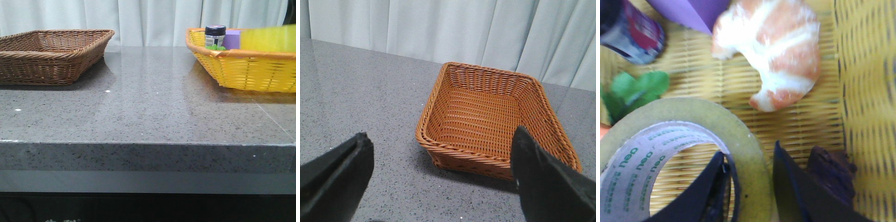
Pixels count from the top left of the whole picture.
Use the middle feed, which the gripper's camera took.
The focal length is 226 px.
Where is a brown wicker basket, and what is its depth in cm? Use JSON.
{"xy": [485, 115], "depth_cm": 50.2}
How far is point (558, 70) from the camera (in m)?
0.733
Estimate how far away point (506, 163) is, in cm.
30.4
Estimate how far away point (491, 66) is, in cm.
74.3
